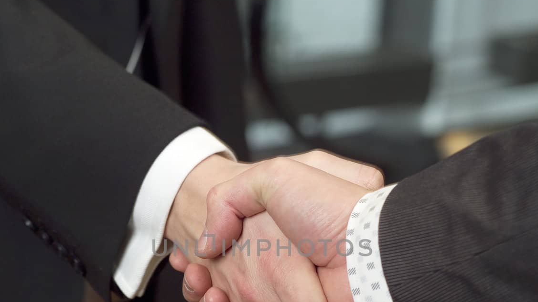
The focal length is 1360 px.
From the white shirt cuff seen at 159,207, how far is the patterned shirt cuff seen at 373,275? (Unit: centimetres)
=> 14.4 cm
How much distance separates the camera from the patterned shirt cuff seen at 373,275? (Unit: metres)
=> 0.761 m
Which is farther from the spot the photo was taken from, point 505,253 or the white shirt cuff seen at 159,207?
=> The white shirt cuff seen at 159,207
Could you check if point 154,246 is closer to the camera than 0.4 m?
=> No
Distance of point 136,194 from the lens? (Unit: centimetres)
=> 81.2 cm
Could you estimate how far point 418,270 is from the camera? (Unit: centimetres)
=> 74.1 cm
